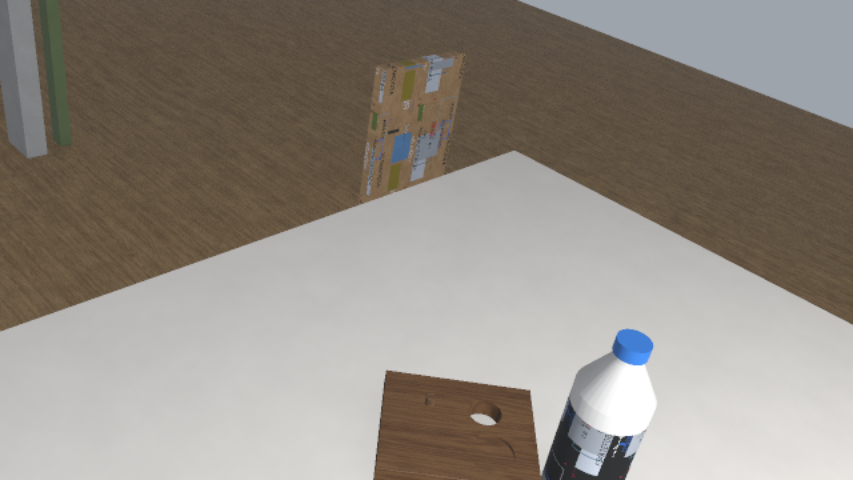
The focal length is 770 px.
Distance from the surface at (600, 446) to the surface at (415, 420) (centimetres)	18.0 cm
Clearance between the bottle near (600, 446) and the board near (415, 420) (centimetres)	0.5 cm
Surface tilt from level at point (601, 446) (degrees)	90°
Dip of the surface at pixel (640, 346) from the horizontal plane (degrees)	2°
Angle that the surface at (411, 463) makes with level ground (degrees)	0°
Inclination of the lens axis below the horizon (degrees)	32°
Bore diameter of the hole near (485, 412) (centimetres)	3.3 cm
